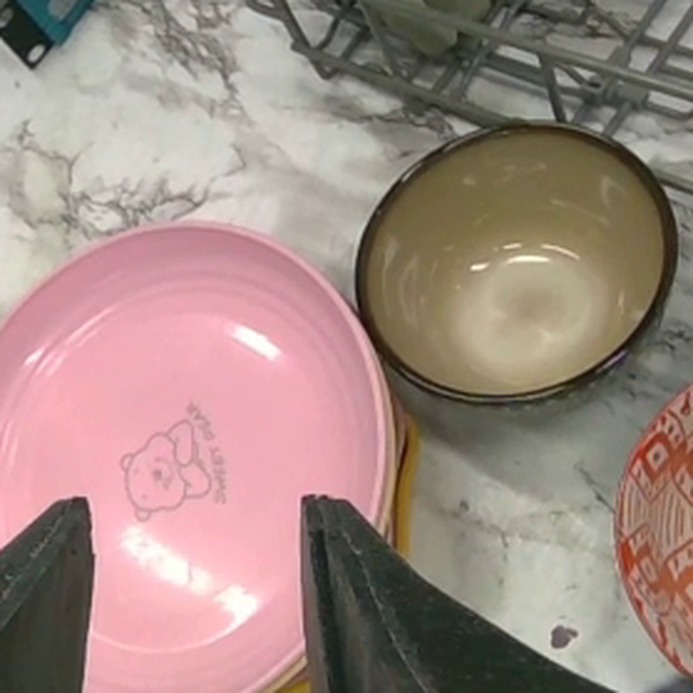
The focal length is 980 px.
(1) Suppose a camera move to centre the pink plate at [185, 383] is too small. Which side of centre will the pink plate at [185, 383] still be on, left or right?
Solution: left
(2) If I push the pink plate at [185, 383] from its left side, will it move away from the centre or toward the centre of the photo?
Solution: toward the centre
